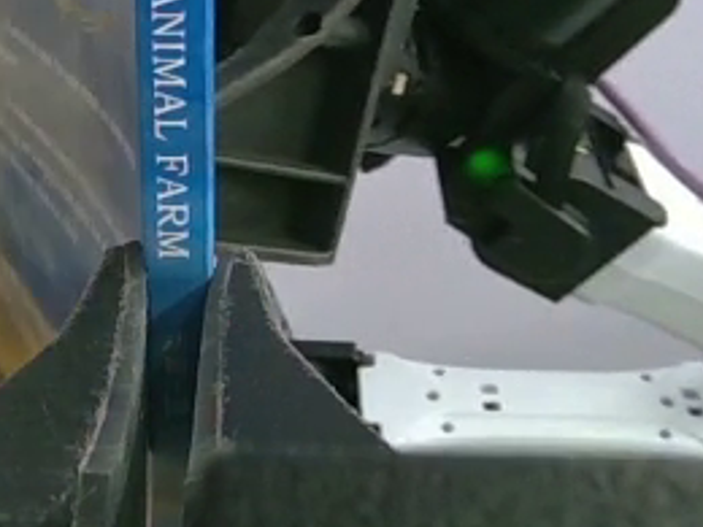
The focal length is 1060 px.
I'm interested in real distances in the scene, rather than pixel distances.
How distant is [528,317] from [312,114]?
604mm

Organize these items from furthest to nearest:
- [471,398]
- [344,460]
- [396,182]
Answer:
[396,182], [471,398], [344,460]

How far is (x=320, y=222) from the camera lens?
0.968ft

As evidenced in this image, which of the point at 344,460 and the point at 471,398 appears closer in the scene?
the point at 344,460

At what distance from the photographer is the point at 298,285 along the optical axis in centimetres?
89.0

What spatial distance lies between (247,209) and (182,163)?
16.2 centimetres

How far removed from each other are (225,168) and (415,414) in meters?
0.292

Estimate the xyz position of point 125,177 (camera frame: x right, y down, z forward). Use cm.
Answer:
(-2.8, -1.1, 12.8)

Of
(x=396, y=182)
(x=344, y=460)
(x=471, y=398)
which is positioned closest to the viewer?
(x=344, y=460)

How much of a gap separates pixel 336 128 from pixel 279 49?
1.24 inches

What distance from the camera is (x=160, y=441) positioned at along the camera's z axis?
12.6 cm

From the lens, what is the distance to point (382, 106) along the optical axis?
0.352 metres

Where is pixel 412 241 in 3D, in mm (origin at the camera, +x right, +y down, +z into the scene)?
(47, -19, 863)

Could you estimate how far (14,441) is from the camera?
8.1 cm

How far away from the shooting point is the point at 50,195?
0.549 feet

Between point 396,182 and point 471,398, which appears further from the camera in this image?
point 396,182

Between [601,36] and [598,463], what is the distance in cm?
35.1

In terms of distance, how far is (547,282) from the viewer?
0.420m

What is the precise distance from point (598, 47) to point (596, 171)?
57mm

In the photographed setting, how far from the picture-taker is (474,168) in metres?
0.395

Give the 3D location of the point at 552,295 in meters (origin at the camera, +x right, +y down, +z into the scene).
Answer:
(0.077, 0.011, 0.428)

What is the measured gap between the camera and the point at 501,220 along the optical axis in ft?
1.308
